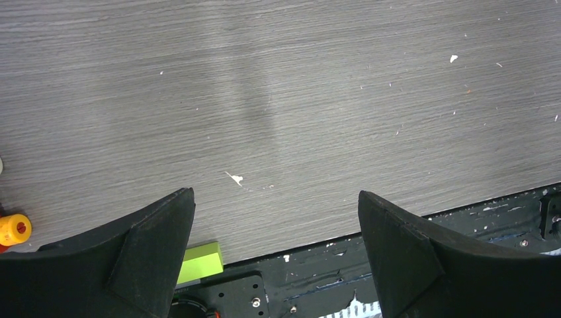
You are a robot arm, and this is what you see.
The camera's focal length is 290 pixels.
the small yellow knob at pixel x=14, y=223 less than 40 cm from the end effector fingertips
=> yes
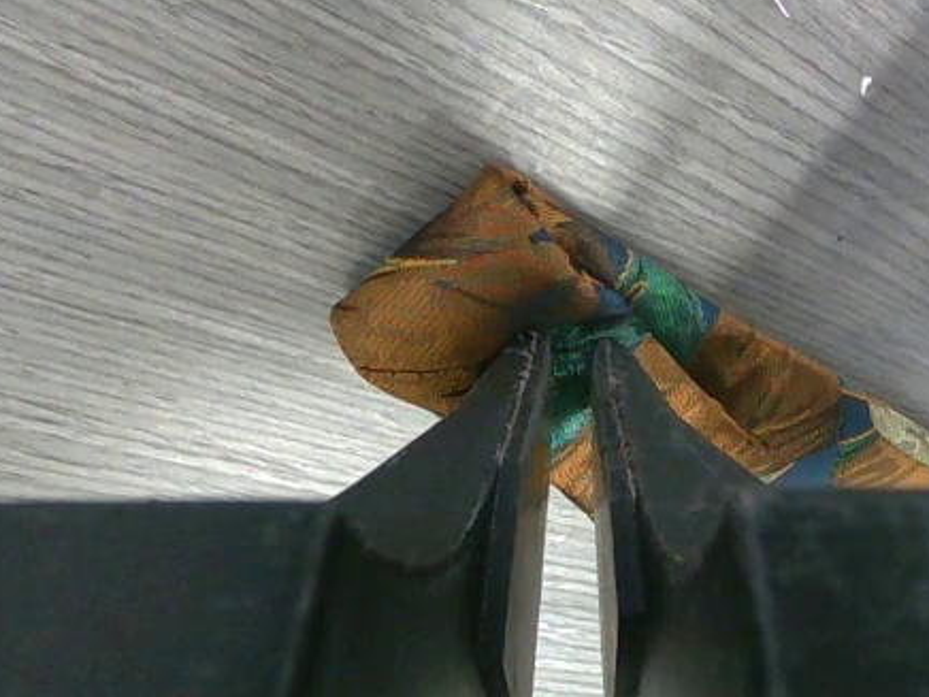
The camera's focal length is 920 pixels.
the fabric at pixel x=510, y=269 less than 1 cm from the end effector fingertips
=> no
